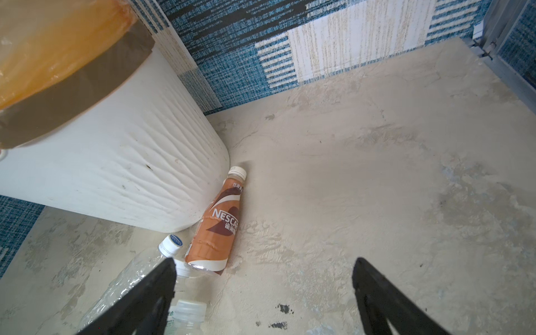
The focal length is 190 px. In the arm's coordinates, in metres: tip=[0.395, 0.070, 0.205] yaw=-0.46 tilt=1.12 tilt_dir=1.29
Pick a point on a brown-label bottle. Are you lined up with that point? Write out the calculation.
Brown-label bottle: at (209, 250)
Going straight down, the gripper lands at: (315, 294)
Gap right in the image ≈ -0.124 m
Gap up in the image ≈ 0.047 m
Image right, in the arm's axes = (cos(yaw), sin(yaw)) = (cos(-0.46), sin(-0.46)) = (0.896, -0.444)
Image up, in the arm's axes = (-sin(yaw), cos(yaw)) = (0.444, 0.896)
Move = gap right × image right + gap up × image up = -0.124 × (0.896, -0.444) + 0.047 × (0.444, 0.896) = (-0.090, 0.097) m
Goal = tip + move = (0.395, 0.070) + (-0.090, 0.097) = (0.305, 0.167) m
Length of the move = √((-0.090)² + 0.097²) = 0.132 m
Lined up (within 0.02 m)? 0.132 ≥ 0.02, so no
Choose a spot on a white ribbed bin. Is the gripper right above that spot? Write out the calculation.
White ribbed bin: at (133, 165)
Going straight down, the gripper lands at: (315, 294)
Gap right in the image ≈ -0.165 m
Gap up in the image ≈ 0.114 m
Image right, in the arm's axes = (cos(yaw), sin(yaw)) = (cos(-0.46), sin(-0.46)) = (0.896, -0.444)
Image up, in the arm's axes = (-sin(yaw), cos(yaw)) = (0.444, 0.896)
Move = gap right × image right + gap up × image up = -0.165 × (0.896, -0.444) + 0.114 × (0.444, 0.896) = (-0.097, 0.175) m
Goal = tip + move = (0.395, 0.070) + (-0.097, 0.175) = (0.298, 0.245) m
Length of the move = √((-0.097)² + 0.175²) = 0.200 m
Lined up (within 0.02 m)? 0.200 ≥ 0.02, so no
